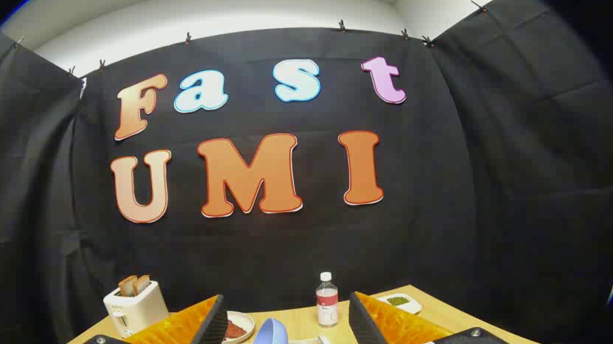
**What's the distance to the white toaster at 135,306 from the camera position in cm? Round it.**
~39cm

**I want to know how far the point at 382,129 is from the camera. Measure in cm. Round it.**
~90cm

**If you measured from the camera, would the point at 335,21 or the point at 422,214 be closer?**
the point at 422,214

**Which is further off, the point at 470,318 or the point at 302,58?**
the point at 302,58

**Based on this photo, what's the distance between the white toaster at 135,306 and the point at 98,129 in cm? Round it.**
~84cm

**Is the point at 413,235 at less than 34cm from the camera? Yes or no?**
no

